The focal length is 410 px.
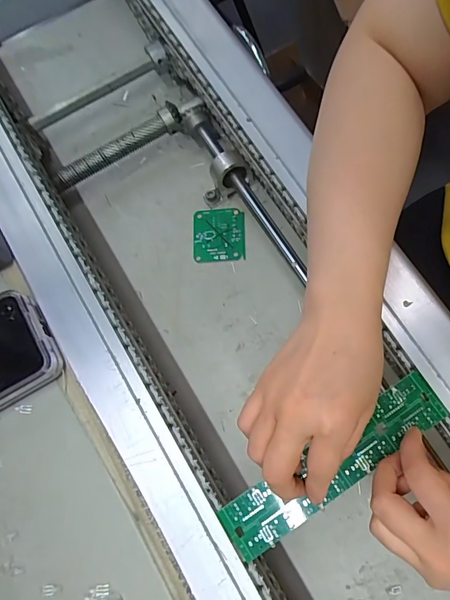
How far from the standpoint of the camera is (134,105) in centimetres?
58.0

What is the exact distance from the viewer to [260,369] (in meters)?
0.426

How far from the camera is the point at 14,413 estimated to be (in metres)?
0.340

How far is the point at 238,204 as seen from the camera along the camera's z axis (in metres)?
0.488

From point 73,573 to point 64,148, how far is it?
47.1cm

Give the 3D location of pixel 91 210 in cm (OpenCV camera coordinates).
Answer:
(-14.7, -9.9, 53.9)

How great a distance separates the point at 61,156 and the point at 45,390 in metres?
0.334

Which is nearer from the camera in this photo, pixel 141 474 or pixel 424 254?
pixel 141 474

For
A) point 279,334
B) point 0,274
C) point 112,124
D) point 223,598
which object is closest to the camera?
point 223,598

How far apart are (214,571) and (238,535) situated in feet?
0.090

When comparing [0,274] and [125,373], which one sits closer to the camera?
[125,373]

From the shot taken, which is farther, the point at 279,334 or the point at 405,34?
the point at 279,334

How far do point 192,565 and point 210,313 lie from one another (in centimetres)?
24.9

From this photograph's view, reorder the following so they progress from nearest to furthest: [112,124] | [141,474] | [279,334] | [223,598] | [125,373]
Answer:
[223,598], [141,474], [125,373], [279,334], [112,124]

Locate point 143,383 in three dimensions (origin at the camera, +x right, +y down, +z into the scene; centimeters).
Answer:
(-6.0, 7.0, 33.7)

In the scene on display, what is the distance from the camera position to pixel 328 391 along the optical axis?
23.3 centimetres

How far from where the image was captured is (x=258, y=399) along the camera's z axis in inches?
10.61

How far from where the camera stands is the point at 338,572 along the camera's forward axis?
344mm

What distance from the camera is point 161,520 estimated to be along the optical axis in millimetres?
291

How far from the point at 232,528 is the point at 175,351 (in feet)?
0.674

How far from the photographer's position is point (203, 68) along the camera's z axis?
415mm

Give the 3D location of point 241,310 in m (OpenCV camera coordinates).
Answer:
(0.024, 0.015, 0.453)

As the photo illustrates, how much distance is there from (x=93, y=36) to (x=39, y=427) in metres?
0.514
